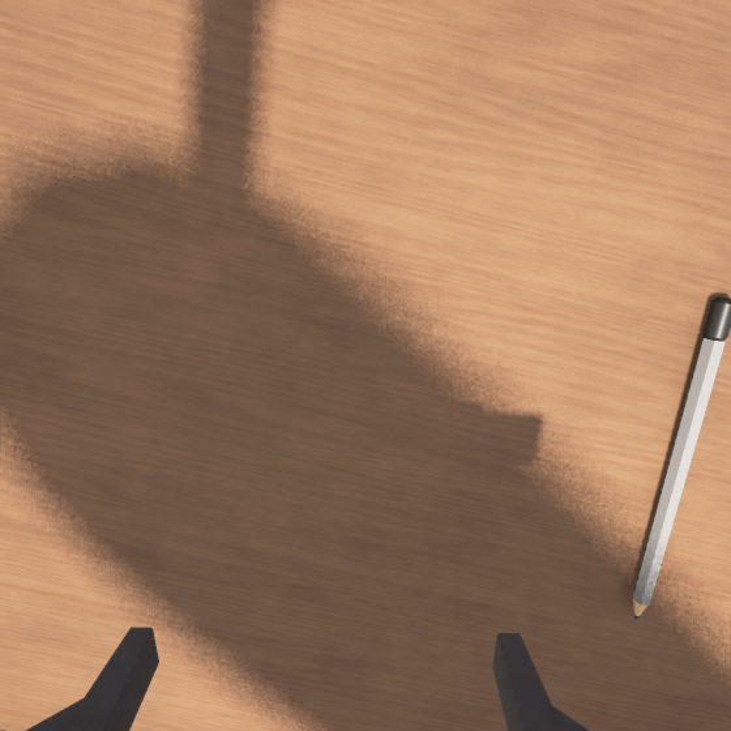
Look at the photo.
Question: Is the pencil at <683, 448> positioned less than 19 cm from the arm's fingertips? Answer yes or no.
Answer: yes

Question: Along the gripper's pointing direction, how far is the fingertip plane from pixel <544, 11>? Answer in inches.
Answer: 3.3 in

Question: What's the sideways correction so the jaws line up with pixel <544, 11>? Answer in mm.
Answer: 60 mm to the right

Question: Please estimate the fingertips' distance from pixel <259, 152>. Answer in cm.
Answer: 14.1 cm

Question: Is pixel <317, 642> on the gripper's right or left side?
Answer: left

